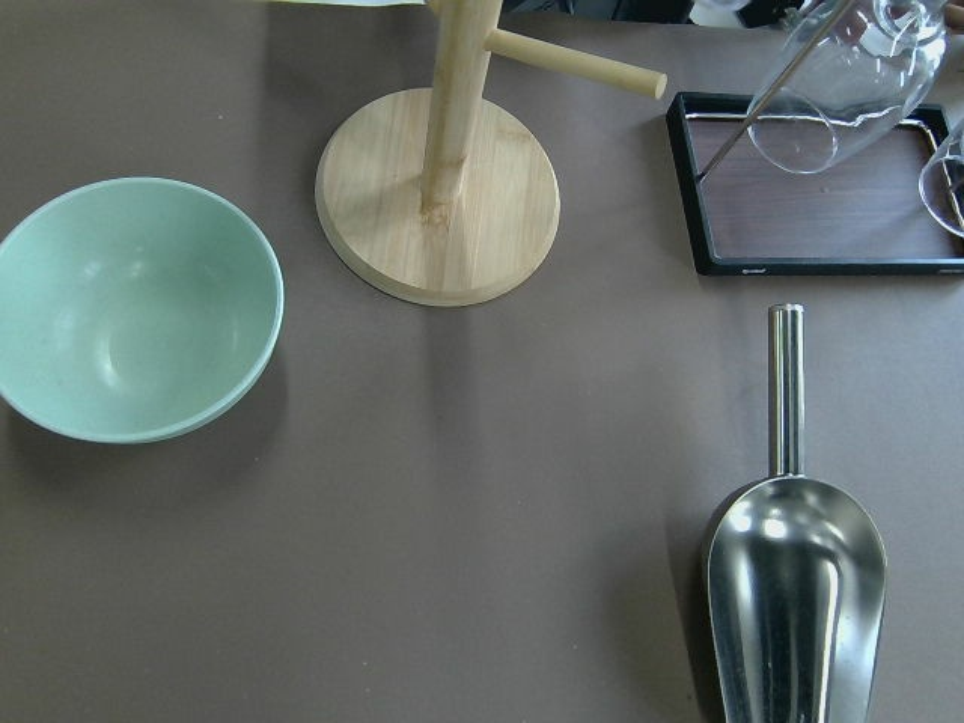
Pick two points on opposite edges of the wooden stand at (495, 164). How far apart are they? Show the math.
Physical span ≈ 12.7 cm
Opposite edges: (395, 93), (558, 209)
Span in the image = √((558 - 395)² + (209 - 93)²) = 200 px
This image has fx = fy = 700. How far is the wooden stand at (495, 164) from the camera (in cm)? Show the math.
Depth = focal length × physical span / span in the image = 700 × 12.7 / 200 = 44.5 cm
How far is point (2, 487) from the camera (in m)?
0.34
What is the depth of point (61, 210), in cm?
33.3
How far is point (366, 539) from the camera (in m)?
0.36
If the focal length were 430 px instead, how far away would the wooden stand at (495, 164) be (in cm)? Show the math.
Depth = focal length × physical span / span in the image = 430 × 12.7 / 200 = 27.3 cm
